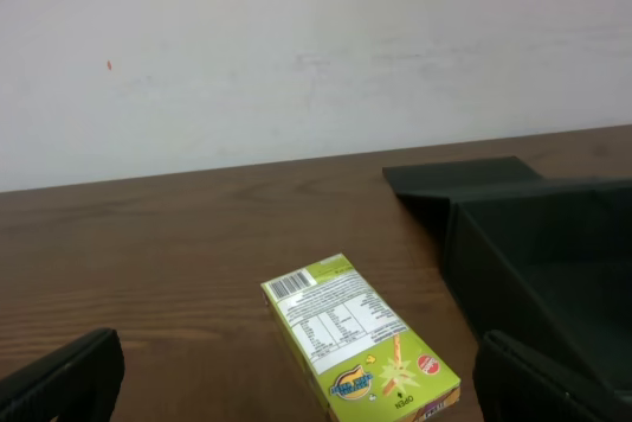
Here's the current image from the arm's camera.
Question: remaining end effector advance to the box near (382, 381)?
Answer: 10.0 cm.

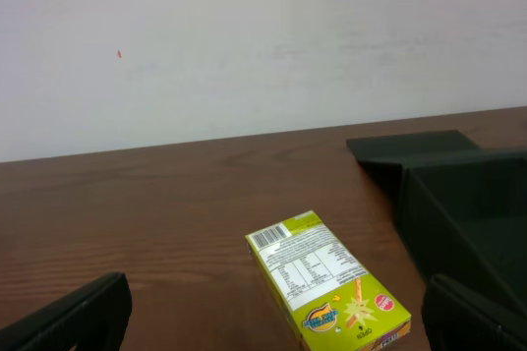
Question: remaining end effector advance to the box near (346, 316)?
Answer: 10.0 cm.

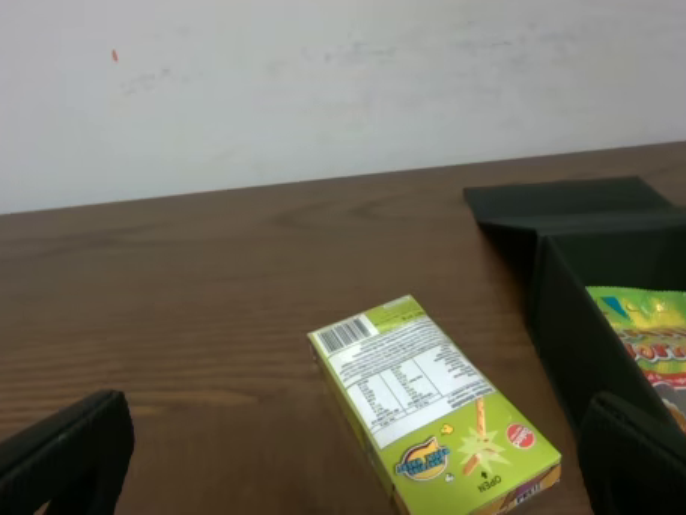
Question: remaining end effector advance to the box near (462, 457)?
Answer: 10.0 cm.

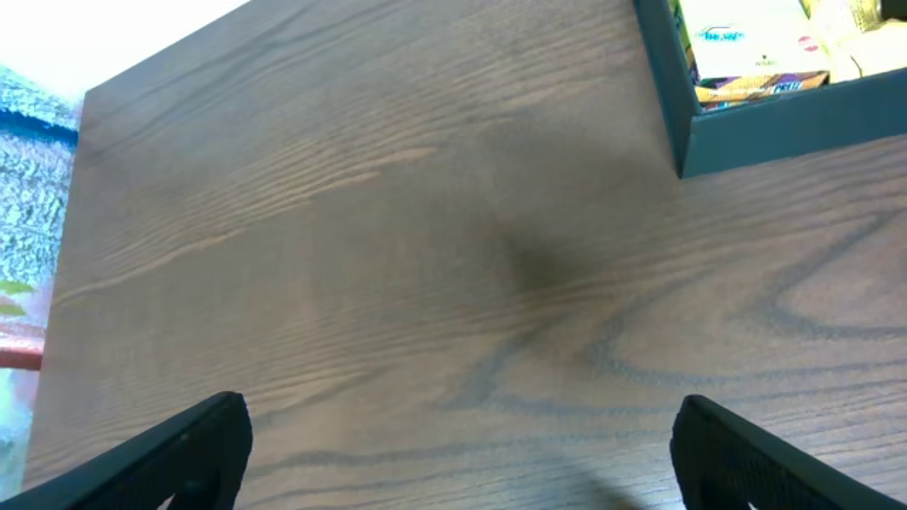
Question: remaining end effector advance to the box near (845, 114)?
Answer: 21.8 cm.

